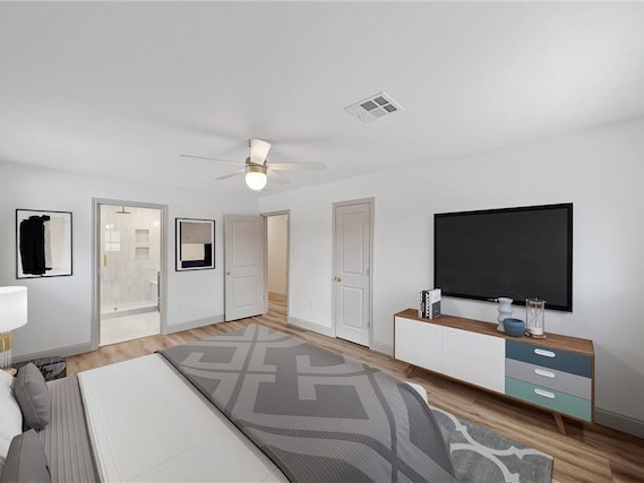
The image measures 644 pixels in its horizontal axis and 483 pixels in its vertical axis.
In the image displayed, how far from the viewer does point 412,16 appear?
1182 millimetres

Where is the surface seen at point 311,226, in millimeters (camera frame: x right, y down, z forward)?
(-185, -253, 4652)

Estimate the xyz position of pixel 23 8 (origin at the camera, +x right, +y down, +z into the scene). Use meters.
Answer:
(-1.21, -0.95, 1.07)

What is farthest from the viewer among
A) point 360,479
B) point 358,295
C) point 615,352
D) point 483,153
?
point 358,295

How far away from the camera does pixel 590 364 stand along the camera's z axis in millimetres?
2098

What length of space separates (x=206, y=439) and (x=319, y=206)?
3579 mm

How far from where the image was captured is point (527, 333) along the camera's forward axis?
2.50m

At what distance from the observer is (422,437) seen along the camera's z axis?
4.94 feet

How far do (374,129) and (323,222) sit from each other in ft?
7.46

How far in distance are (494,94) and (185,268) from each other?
460cm

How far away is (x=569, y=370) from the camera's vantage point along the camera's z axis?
217cm

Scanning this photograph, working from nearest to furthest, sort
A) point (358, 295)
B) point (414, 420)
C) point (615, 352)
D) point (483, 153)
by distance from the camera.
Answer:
point (414, 420) → point (615, 352) → point (483, 153) → point (358, 295)

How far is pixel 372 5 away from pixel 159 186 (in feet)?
13.7

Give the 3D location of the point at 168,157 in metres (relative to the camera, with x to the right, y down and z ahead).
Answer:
(-1.69, -0.92, 2.96)

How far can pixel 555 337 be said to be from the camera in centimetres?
245

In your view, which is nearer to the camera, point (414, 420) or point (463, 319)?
point (414, 420)

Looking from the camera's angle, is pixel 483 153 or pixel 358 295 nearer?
pixel 483 153

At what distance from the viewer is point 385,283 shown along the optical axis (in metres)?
3.71

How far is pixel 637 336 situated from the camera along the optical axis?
2.23 metres

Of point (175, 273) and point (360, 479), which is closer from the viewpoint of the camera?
point (360, 479)

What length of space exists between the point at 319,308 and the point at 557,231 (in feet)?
10.4

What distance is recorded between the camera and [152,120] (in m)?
2.09

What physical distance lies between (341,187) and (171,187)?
8.93ft
